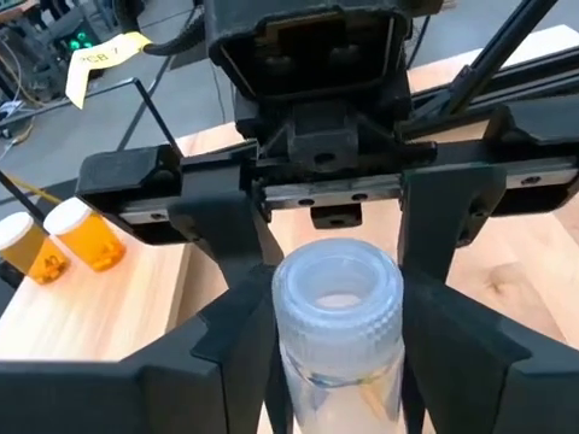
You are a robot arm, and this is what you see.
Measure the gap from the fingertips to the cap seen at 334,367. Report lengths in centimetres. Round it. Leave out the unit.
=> 2
